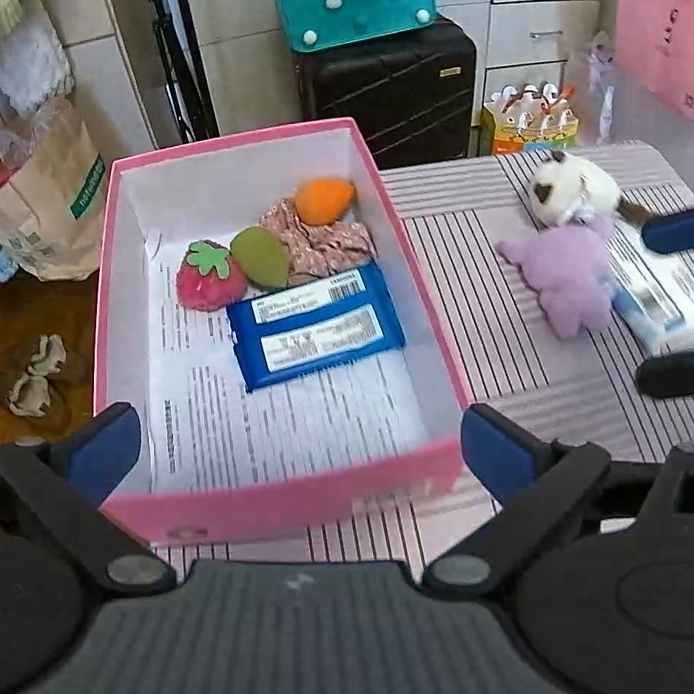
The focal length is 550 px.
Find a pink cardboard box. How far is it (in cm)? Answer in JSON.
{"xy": [174, 197], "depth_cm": 47.7}
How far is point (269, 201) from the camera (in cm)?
49.7
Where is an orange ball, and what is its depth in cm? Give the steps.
Position in the image: (322, 200)
Edge pixels: (294, 202), (352, 202)
Size in pixels = 352 - 294 = 58 px
Real size ≈ 5.0 cm
Depth = focal length · real size / size in pixels = 550 · 5.0 / 58 = 47.4 cm
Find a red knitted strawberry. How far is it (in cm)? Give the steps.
Position in the image: (211, 281)
Edge pixels: (181, 266), (243, 294)
Size in pixels = √((243 - 181)² + (294 - 266)²) = 68 px
Real size ≈ 5.8 cm
Depth = focal length · real size / size in pixels = 550 · 5.8 / 68 = 46.9 cm
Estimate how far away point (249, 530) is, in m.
0.322
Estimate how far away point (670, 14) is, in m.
0.847
